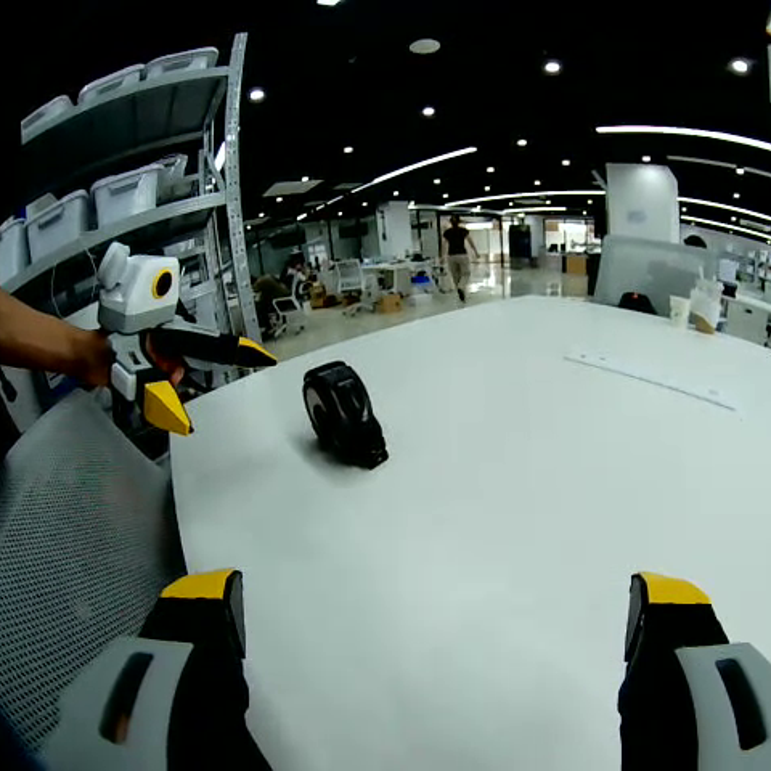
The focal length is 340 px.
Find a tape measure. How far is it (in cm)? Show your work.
Position in the image: (344, 412)
Edge pixels: (322, 364), (360, 463)
Size in the image = √((360 - 322)² + (463 - 364)²) = 106 px
Real size ≈ 10.1 cm
Distance = focal length · real size / size in the image = 340 · 10.1 / 106 = 32.4 cm
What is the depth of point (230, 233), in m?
0.771
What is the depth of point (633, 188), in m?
3.556
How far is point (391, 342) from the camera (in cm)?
65.7
